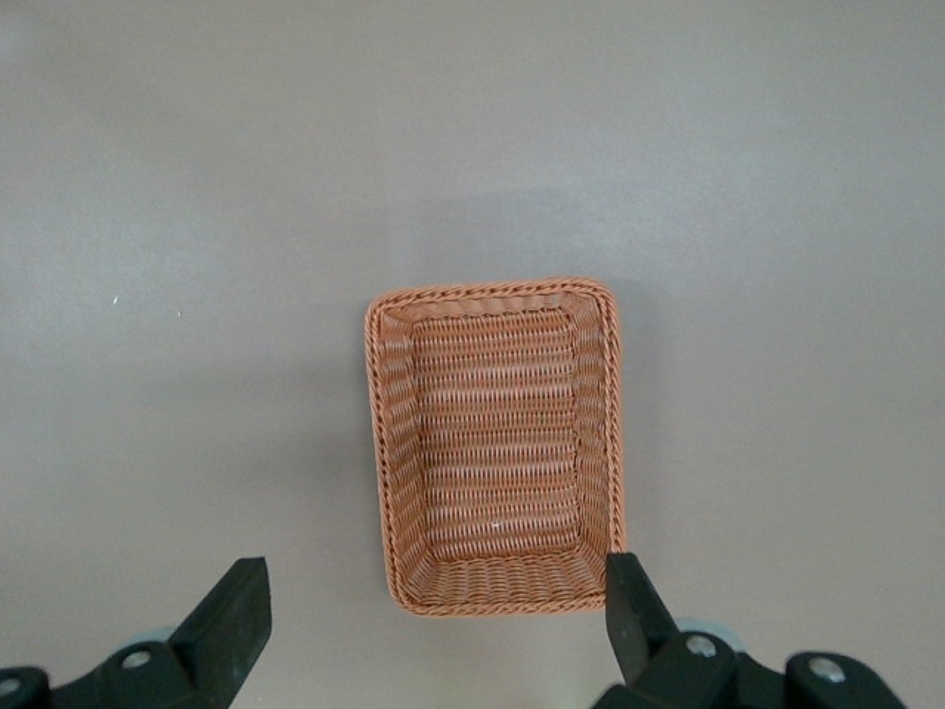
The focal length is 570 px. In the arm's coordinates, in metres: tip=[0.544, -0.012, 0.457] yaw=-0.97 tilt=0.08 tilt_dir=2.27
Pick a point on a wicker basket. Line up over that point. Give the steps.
Wicker basket: at (493, 377)
Spot straight below the gripper: (497, 361)
Error right in the picture ≈ -0.004 m
Error up in the picture ≈ -0.017 m
Picture right, in the arm's axes = (cos(yaw), sin(yaw)) = (cos(-0.97), sin(-0.97)) = (0.565, -0.825)
Picture up, in the arm's axes = (-sin(yaw), cos(yaw)) = (0.825, 0.565)
Move = error right × picture right + error up × picture up = -0.004 × (0.565, -0.825) + (-0.017) × (0.825, 0.565) = (-0.016, -0.006) m
Target = tip + move = (0.544, -0.012) + (-0.016, -0.006) = (0.528, -0.018) m
Length of the move = √((-0.016)² + (-0.006)²) = 0.017 m
Lined up before moving (within 0.02 m)? 0.017 < 0.02, so yes
